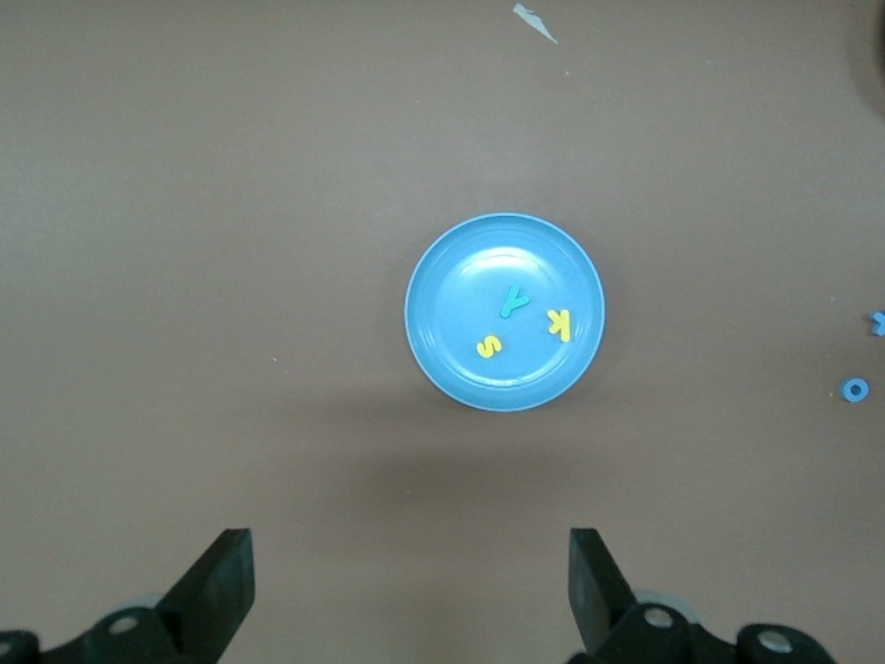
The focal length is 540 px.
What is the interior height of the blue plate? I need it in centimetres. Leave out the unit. 1.7
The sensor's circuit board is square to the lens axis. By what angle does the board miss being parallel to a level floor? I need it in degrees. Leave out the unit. 6
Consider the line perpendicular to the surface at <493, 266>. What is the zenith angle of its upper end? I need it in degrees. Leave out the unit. 1
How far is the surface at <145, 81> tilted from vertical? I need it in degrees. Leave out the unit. 90
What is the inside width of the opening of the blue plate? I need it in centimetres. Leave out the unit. 18.6
